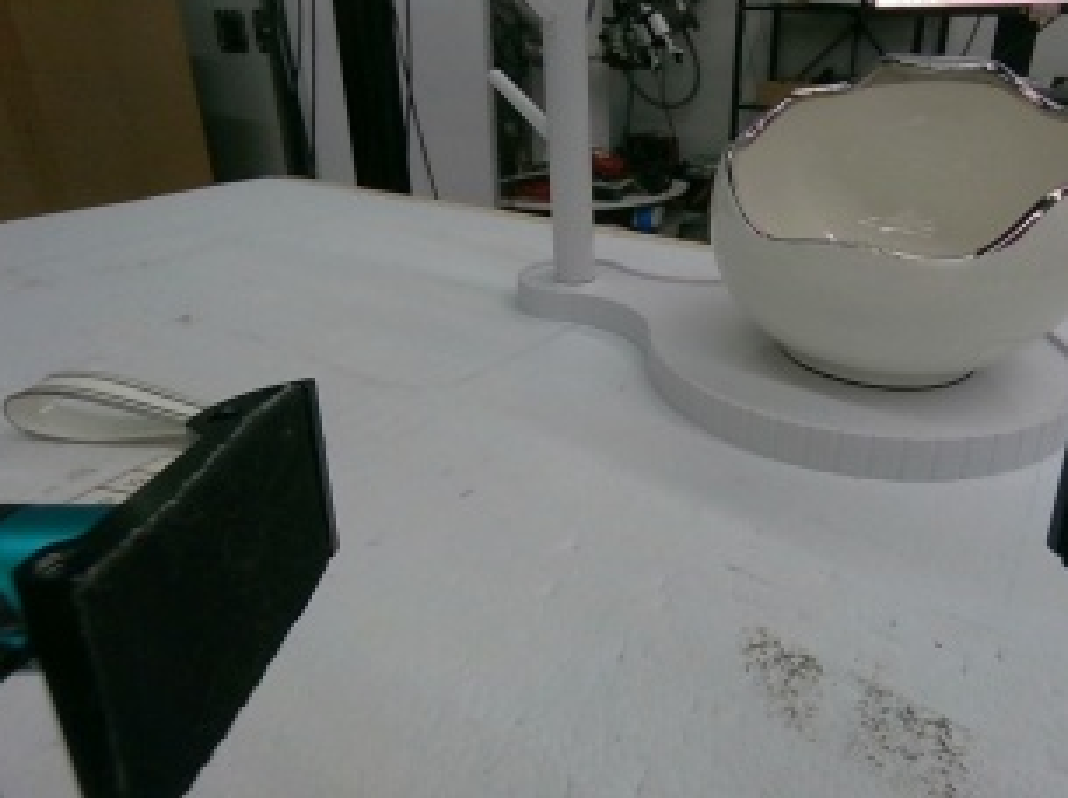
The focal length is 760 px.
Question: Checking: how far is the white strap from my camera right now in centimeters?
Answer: about 27.8cm

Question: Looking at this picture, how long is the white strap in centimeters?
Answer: about 6.9cm

